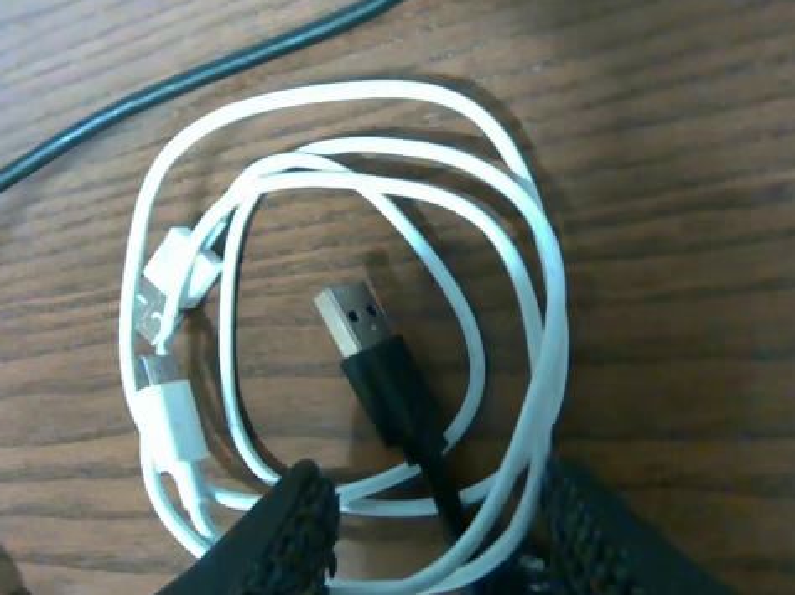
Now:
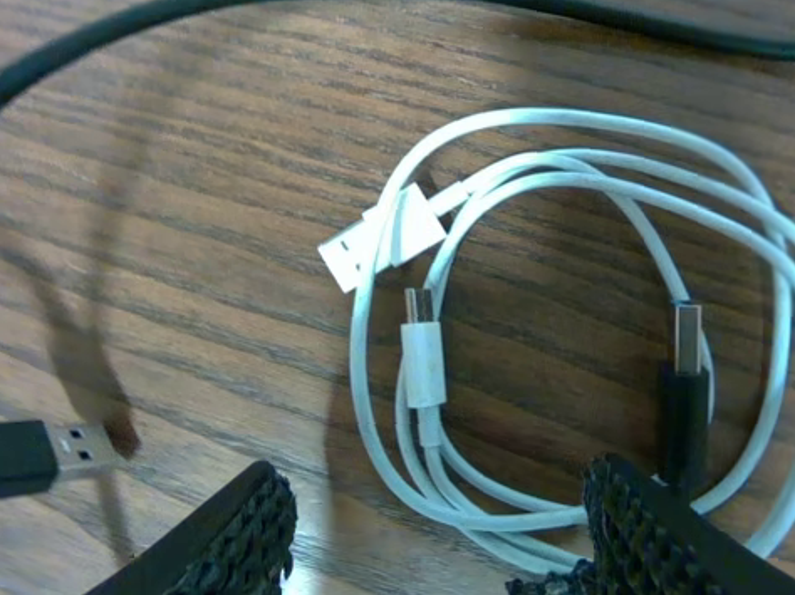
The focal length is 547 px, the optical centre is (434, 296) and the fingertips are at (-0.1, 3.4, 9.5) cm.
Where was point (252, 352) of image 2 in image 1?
[73, 477]
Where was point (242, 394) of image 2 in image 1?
[77, 517]
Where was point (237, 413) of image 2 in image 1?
[78, 535]
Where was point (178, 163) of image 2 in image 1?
out of view
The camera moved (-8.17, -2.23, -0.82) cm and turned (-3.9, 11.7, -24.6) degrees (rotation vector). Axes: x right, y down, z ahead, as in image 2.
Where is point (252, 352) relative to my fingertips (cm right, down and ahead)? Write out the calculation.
Same point in image 1: (73, 477)
Lens distortion: small
Corrected for the turn = (73, 477) rotated by (3.9, -11.7, 24.6) degrees = (-153, 247)
Disparity in x = -153 − 252 = -405 px
Pixels from centre = -153 − 434 = -587 px
Depth = (focal length × move right − pixels from centre × move ahead) / disparity = (547 × (-8.17) − (-587) × (-0.82)) / (-405) = (-4468.99 − 481.34) / (-405) = -4950.33 / (-405) = 12.2 cm
Right of the camera = (x − centre x) × depth / focal length = (252 − 434) × 12.2 / 547 = -4.1 cm
Down from the camera = (y − centre y) × depth / focal length = (352 − 296) × 12.2 / 547 = 1.2 cm
From the fingertips = (right, down, depth) − fingertips = (-4.1, 1.2, 12.2) − (-0.1, 3.4, 9.5) = (-4.0, -2.2, 2.7) cm
Would the fingertips close on that exact spot? no
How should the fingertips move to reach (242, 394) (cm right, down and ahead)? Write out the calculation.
Same point in image 1: (77, 517)
Lens distortion: small
Corrected for the turn = (77, 517) rotated by (3.9, -11.7, 24.6) degrees = (-167, 291)
Disparity in x = -167 − 242 = -409 px
Pixels from centre = -167 − 434 = -601 px
Depth = (focal length × move right − pixels from centre × move ahead) / disparity = (547 × (-8.17) − (-601) × (-0.82)) / (-409) = (-4468.99 − 492.82) / (-409) = -4961.81 / (-409) = 12.1 cm
Right of the camera = (x − centre x) × depth / focal length = (242 − 434) × 12.1 / 547 = -4.2 cm
Down from the camera = (y − centre y) × depth / focal length = (394 − 296) × 12.1 / 547 = 2.2 cm
From the fingertips = (right, down, depth) − fingertips = (-4.2, 2.2, 12.1) − (-0.1, 3.4, 9.5) = (-4.1, -1.2, 2.6) cm
Would the fingertips close on that exact spot? no
